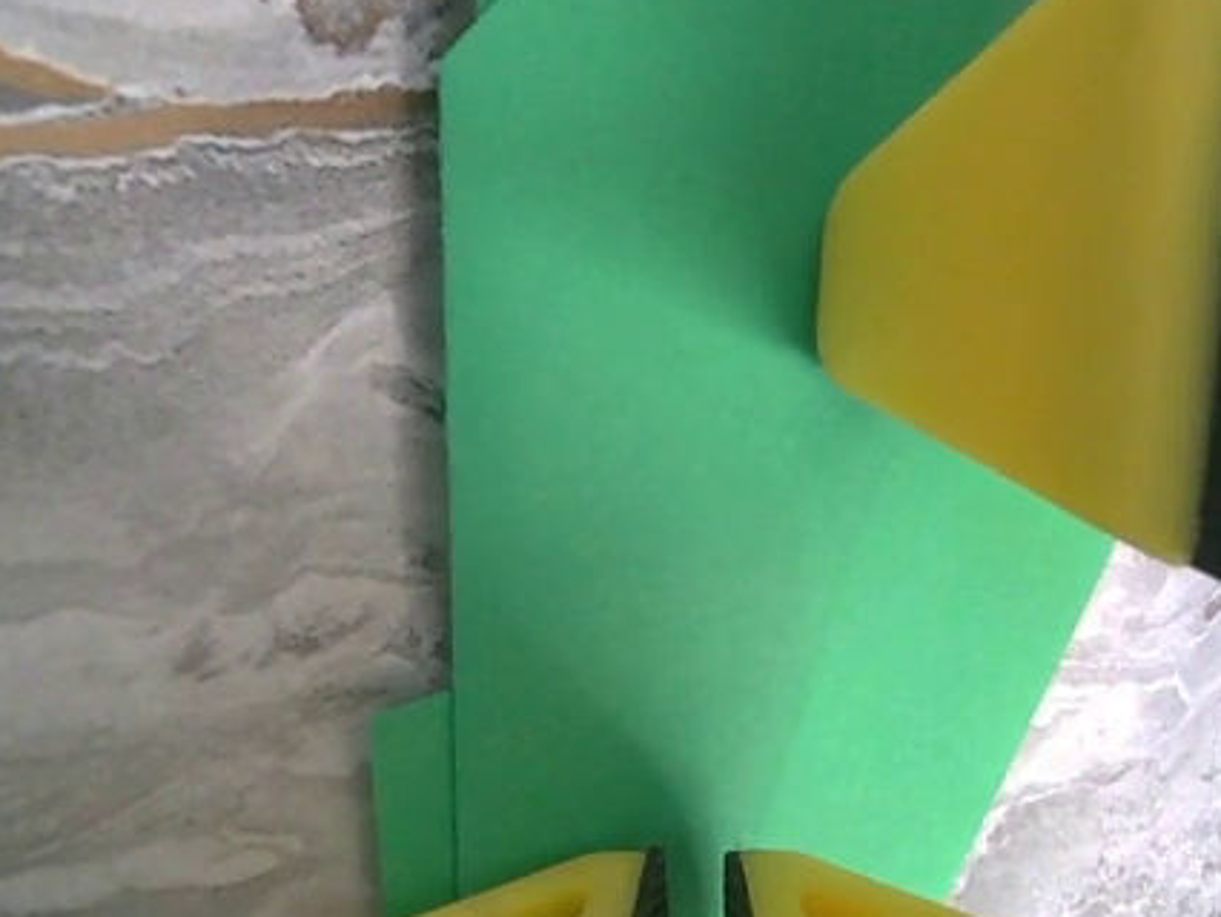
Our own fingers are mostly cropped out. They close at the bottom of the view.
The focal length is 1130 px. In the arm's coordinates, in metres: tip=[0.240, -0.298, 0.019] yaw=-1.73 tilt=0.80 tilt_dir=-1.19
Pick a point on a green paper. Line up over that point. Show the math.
Green paper: pixel (755, 617)
Going straight down, the gripper lands at: (664, 898)
Offset right in the image ≈ 0.009 m
Offset up in the image ≈ 0.023 m
Image right, in the arm's axes = (cos(yaw), sin(yaw)) = (cos(-1.73), sin(-1.73)) = (-0.159, -0.987)
Image up, in the arm's axes = (-sin(yaw), cos(yaw)) = (0.987, -0.159)
Move = offset right × image right + offset up × image up = 0.009 × (-0.159, -0.987) + 0.023 × (0.987, -0.159) = (0.021, -0.013) m
Goal = tip + move = (0.240, -0.298) + (0.021, -0.013) = (0.261, -0.311) m
Distance to move = √(0.021² + (-0.013)²) = 0.025 m
Lined up to begin with (within 0.02 m)? 0.025 ≥ 0.02, so no
